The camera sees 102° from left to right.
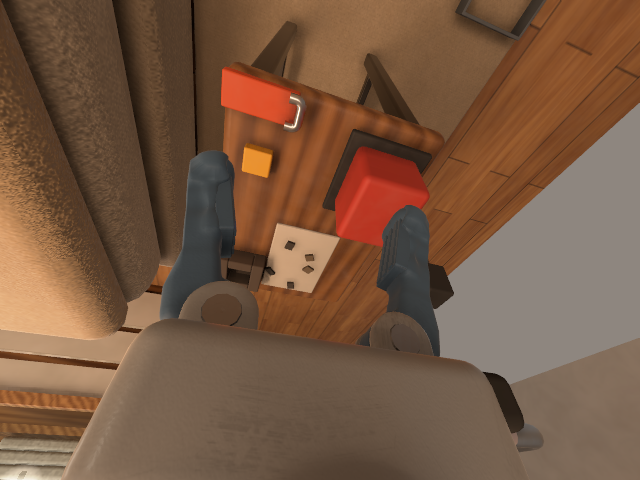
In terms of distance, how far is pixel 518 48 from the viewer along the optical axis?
1010 millimetres

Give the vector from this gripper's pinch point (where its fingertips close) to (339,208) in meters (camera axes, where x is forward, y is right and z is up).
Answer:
(0.383, 0.039, 0.042)

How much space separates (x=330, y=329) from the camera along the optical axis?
2729 mm

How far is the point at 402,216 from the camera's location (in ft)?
0.38

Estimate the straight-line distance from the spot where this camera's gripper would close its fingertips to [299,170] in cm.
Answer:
42.0

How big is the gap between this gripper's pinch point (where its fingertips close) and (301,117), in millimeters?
343

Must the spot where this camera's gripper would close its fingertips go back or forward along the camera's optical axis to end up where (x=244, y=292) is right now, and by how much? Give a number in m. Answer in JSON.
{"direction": "back", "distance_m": 0.053}

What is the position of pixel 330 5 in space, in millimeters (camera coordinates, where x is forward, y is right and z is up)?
(909, 37, 816)

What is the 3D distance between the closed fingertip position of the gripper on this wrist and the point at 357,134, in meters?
0.38

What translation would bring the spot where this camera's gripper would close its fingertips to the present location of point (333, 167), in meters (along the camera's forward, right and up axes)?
(0.395, 0.028, 0.124)

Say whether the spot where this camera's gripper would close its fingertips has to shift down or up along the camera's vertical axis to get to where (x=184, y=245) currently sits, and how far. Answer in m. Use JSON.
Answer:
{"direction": "down", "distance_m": 0.021}

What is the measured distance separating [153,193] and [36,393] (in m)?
1.47

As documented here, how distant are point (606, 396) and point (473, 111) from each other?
384.5 centimetres

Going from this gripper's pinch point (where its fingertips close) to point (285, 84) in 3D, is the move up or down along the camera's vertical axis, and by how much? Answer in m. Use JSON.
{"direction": "up", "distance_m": 0.230}

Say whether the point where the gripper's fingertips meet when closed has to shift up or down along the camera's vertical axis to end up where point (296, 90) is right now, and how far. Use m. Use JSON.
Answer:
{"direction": "up", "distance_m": 0.223}

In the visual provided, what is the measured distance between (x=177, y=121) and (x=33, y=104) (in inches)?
20.65

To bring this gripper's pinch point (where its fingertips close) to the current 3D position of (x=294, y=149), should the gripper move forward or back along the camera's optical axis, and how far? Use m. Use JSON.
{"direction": "forward", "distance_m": 0.369}

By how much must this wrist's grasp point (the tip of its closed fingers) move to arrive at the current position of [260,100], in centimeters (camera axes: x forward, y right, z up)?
(29.2, -9.2, 20.2)

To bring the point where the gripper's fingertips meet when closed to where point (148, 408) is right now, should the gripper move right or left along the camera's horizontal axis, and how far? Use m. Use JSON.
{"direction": "left", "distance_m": 0.022}

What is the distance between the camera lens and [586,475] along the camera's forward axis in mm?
2939
